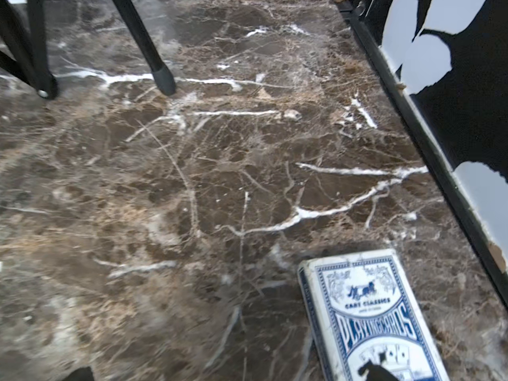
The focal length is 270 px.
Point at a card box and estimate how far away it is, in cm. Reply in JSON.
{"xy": [377, 333], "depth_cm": 16.9}
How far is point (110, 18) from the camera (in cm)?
32.2
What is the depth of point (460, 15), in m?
0.274
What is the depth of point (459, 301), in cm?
19.9
